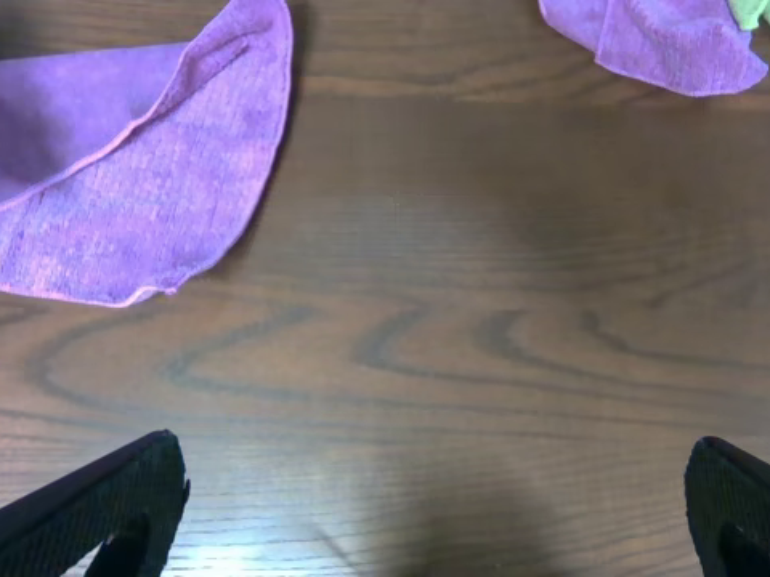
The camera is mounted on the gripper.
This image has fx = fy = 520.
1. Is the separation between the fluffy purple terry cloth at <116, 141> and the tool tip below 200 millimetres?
nope
